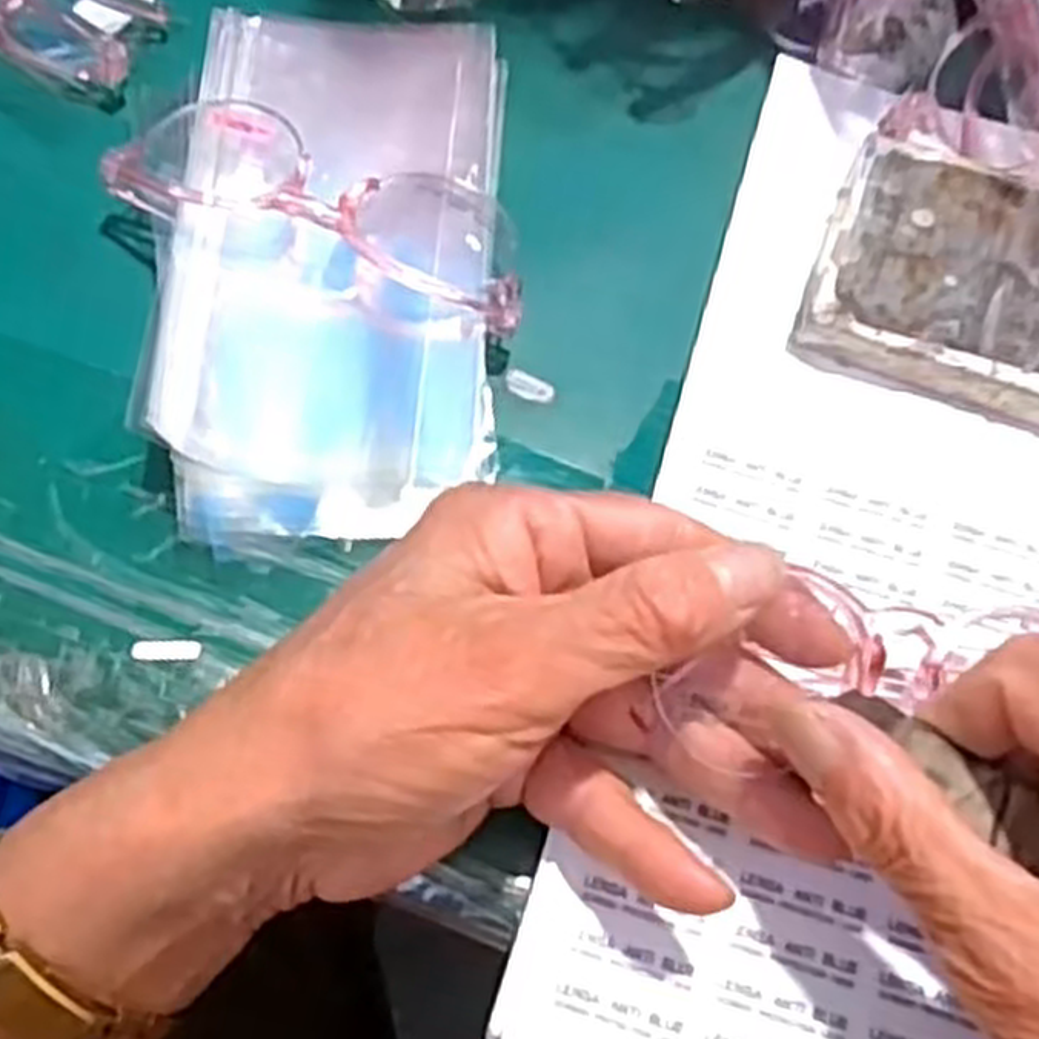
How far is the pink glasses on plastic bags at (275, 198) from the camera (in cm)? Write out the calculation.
Endpoints: (103, 158), (521, 303)
True span ~ 12.7 cm
Span in the image = sqrt((521 - 103)**2 + (303 - 158)**2) = 442 px
Focal length ~ 1160 px
Depth = focal length * true span / span in the image = 1160 * 12.7 / 442 = 33.3 cm
